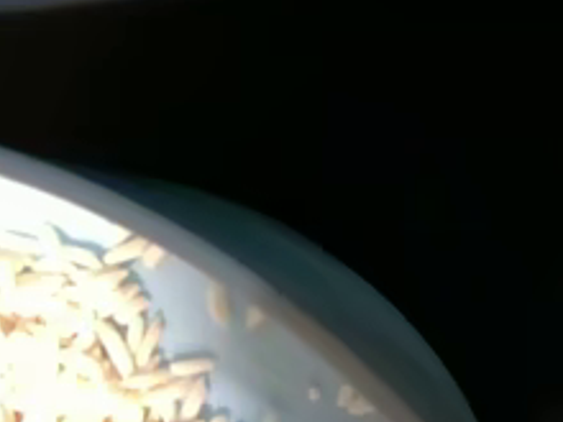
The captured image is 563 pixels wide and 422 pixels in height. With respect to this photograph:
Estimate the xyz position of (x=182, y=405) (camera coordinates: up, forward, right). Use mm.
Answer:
(-24, 106, -11)

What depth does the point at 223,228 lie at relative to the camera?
0.103 metres

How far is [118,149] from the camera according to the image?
0.111 metres

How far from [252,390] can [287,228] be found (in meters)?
0.020

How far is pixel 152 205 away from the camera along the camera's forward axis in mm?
105

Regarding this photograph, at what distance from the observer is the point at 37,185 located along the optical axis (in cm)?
10.8

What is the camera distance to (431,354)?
3.95 inches

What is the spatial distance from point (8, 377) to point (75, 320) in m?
0.011

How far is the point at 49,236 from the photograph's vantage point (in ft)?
0.357

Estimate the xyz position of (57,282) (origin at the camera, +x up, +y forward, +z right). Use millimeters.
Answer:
(-9, 109, -26)

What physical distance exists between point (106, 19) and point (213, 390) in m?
0.046

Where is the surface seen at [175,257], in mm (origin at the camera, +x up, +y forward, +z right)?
(-6, 104, -12)

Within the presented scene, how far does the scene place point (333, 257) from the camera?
0.104 meters

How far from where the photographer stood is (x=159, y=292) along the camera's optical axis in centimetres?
10.6

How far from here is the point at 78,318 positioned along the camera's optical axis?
10.8cm
